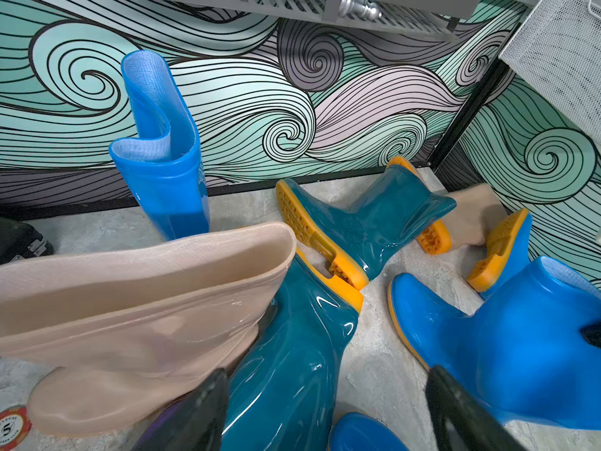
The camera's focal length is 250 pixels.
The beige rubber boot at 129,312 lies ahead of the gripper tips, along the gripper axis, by 0.04 meters.
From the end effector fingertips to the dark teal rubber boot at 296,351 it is 0.25 meters.
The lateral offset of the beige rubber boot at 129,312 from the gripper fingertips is 0.11 meters to the left.
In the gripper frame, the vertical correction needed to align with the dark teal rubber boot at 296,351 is 0.19 meters down.
